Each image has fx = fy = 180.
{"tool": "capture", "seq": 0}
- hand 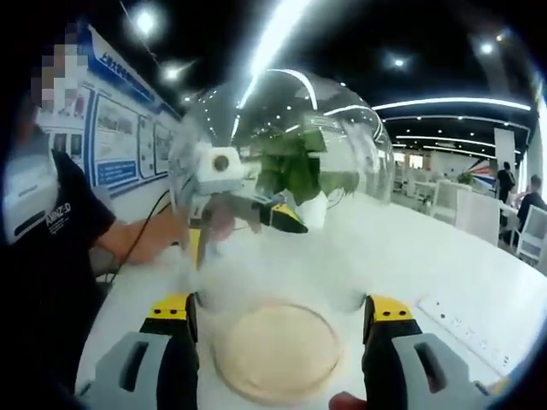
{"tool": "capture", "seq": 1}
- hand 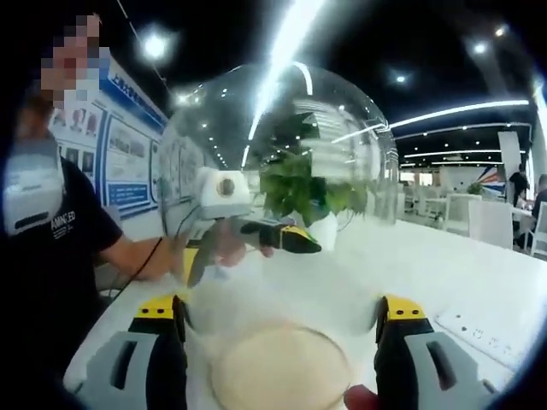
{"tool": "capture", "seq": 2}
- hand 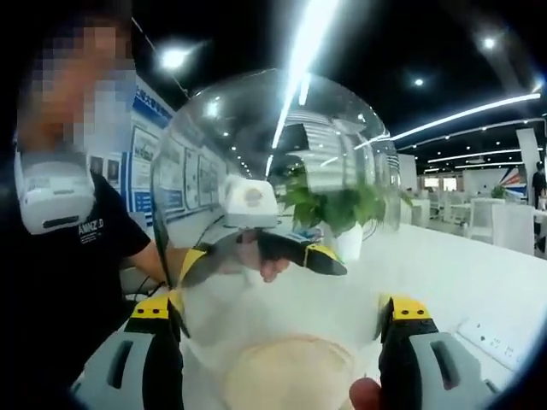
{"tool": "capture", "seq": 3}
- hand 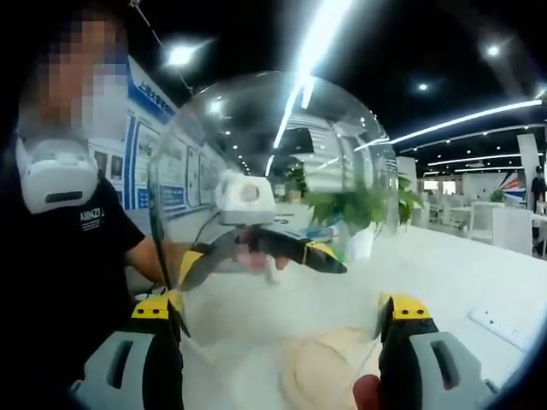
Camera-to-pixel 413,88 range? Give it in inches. 68.7 in
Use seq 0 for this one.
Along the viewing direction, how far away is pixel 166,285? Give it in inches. 11.1 in
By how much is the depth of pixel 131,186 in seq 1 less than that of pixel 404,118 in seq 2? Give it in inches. 38.0 in
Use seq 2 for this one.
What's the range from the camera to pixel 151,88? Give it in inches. 59.6 in
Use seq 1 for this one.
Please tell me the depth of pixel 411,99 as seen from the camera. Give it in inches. 83.5 in
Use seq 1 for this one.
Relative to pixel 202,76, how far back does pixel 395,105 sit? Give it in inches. 15.7 in
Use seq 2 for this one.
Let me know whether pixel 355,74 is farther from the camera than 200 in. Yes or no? no
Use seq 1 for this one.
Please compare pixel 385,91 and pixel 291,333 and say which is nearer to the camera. pixel 291,333
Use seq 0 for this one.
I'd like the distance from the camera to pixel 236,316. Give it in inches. 8.6 in
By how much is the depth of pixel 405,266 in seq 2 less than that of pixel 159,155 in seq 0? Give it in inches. 98.3 in
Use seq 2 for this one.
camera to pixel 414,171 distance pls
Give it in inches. 180.9 in
